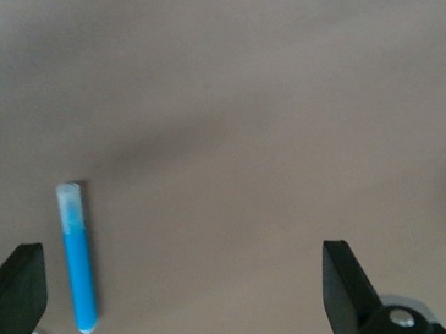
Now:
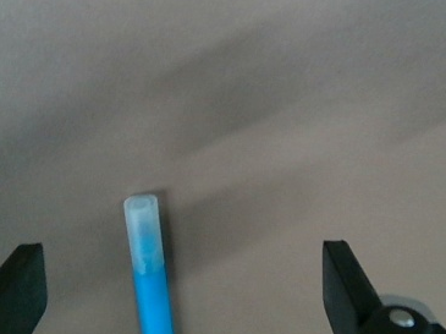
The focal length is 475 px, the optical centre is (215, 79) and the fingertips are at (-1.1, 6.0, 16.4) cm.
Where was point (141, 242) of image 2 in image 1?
[67, 214]
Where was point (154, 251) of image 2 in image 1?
[76, 219]
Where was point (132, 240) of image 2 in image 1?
[62, 212]
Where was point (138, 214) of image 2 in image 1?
[65, 196]
